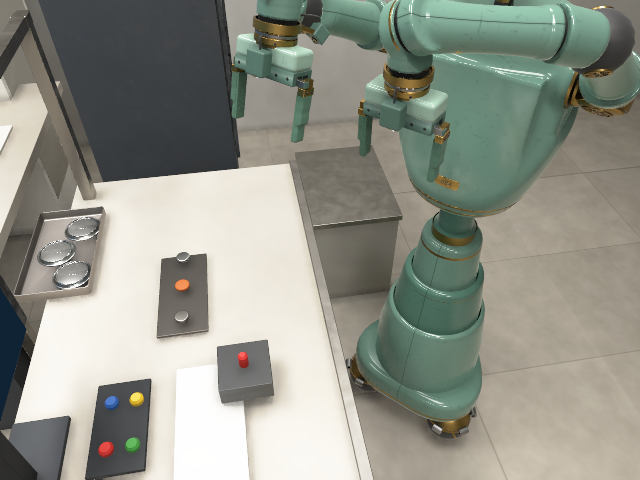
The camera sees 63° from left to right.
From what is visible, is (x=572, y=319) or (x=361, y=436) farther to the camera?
(x=572, y=319)

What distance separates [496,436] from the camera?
1.941 meters

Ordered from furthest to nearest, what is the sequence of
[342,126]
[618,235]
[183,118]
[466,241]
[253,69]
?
[342,126]
[618,235]
[183,118]
[466,241]
[253,69]

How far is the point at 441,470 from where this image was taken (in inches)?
72.88

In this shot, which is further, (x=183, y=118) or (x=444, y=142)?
(x=183, y=118)

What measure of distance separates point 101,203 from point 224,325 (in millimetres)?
630

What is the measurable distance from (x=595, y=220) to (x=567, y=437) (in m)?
1.333

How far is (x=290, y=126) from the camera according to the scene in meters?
3.485

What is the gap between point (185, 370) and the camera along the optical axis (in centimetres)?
114.8

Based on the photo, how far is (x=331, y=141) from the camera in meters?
3.366

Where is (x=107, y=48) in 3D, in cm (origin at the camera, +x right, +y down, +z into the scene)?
(-66.1, -59.6, 163.1)

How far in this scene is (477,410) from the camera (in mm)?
2017

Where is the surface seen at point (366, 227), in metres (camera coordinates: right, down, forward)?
(0.190, -0.051, 2.144)

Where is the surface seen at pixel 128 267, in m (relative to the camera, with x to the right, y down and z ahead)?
(-0.510, 0.073, 1.397)

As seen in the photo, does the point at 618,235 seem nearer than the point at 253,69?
No

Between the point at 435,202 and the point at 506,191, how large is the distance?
176 mm

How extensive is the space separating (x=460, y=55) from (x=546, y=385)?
1.518m

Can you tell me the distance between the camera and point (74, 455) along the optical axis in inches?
40.56

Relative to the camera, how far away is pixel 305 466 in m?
1.014

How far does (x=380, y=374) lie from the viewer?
1.839m

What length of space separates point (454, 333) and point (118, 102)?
4.371ft

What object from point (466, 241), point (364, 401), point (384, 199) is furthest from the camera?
point (384, 199)

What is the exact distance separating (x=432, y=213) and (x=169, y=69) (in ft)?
5.387
